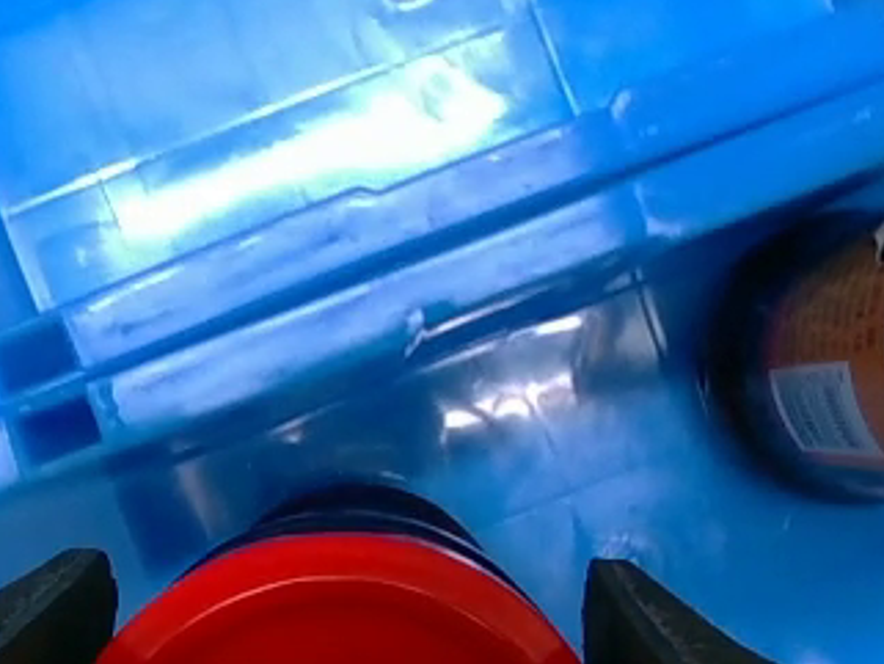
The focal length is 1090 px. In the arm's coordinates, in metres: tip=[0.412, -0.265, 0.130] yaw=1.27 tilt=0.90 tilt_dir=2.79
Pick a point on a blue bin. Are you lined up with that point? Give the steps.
Blue bin: at (174, 158)
Where the gripper would land if lowered straight down: (345, 581)
Offset right in the image ≈ -0.039 m
Offset up in the image ≈ 0.089 m
Image right, in the arm's axes = (cos(yaw), sin(yaw)) = (cos(1.27), sin(1.27)) = (0.296, 0.955)
Image up, in the arm's axes = (-sin(yaw), cos(yaw)) = (-0.955, 0.296)
Move = offset right × image right + offset up × image up = -0.039 × (0.296, 0.955) + 0.089 × (-0.955, 0.296) = (-0.097, -0.011) m
Goal = tip + move = (0.412, -0.265) + (-0.097, -0.011) = (0.315, -0.276) m
Length of the move = √((-0.097)² + (-0.011)²) = 0.098 m
Lined up (within 0.02 m)? 0.098 ≥ 0.02, so no
